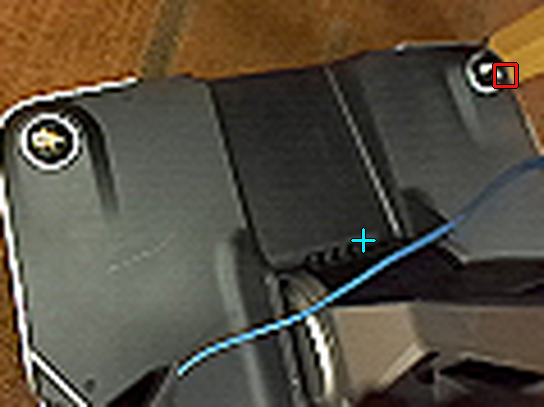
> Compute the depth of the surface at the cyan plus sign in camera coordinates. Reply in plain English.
Close to 0.489m.
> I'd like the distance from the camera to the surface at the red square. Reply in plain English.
About 0.588m.
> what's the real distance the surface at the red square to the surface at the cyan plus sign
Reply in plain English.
It comes to 0.315m.
